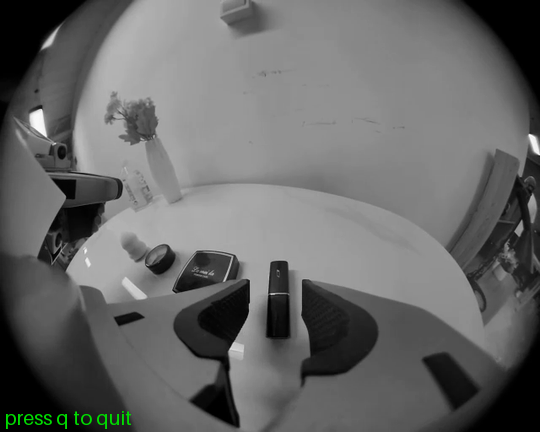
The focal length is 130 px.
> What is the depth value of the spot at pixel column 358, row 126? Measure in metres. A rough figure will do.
0.26 meters
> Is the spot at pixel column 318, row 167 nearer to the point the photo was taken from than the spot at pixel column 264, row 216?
nope
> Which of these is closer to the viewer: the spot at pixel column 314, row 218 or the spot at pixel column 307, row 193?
the spot at pixel column 314, row 218
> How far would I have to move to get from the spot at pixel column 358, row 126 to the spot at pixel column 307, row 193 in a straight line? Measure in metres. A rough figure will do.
0.24 meters
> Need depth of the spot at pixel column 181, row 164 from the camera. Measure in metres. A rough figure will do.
0.44 meters
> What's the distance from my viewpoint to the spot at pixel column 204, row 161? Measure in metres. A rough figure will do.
0.41 meters
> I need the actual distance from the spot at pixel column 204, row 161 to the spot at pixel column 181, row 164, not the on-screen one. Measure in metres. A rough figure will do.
0.13 meters
